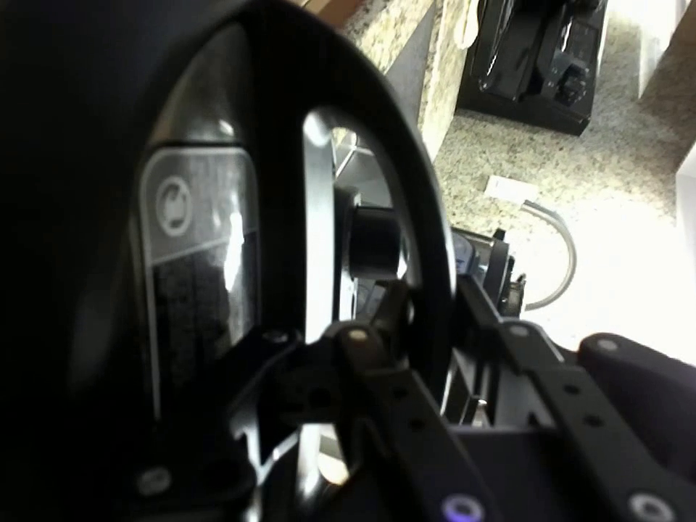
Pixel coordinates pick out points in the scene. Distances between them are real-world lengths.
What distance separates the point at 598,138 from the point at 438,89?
608mm

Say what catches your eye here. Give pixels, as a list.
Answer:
- label (196, 218)

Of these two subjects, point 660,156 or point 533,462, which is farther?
point 660,156

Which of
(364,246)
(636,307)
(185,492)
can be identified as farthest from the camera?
(636,307)

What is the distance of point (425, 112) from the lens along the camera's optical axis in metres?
1.048

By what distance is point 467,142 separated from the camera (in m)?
1.425

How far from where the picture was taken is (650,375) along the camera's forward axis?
112 mm

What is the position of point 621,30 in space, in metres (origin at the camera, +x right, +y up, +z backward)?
(0.939, 0.795, -1.859)

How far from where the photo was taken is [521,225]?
1238 millimetres

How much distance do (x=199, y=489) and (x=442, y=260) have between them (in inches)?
3.36

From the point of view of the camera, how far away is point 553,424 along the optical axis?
92 millimetres

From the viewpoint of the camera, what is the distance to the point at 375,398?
99mm

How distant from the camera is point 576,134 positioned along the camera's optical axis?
55.51 inches

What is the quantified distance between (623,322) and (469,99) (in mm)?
718

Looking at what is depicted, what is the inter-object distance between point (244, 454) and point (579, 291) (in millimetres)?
1162

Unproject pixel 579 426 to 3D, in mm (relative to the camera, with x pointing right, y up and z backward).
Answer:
(38, -27, -89)

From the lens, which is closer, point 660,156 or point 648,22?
point 660,156

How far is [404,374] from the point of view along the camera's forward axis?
4.11 inches
